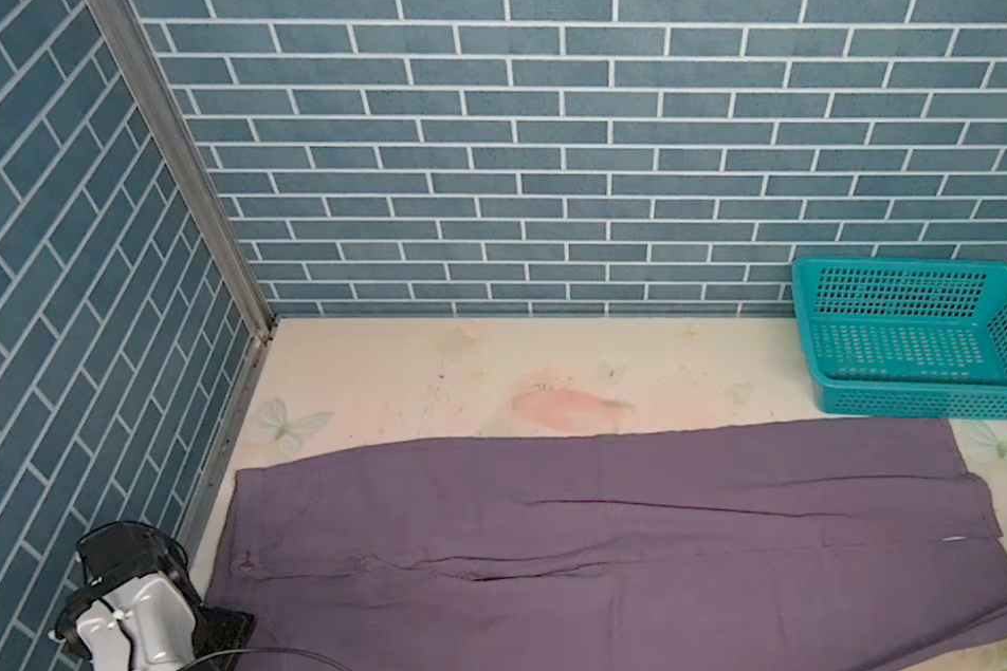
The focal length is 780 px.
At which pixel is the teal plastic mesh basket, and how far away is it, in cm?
(876, 337), 121.7 cm
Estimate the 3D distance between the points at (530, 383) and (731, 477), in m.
0.325
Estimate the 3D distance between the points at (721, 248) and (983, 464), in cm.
47.8
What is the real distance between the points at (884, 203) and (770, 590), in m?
0.573
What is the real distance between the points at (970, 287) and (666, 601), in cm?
69.1
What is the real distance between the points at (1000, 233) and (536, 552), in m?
0.819
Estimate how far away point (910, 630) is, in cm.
92.0
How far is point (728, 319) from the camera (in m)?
1.290
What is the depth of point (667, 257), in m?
1.182
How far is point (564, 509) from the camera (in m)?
0.993
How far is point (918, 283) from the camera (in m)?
1.193
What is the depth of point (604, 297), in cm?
125.4
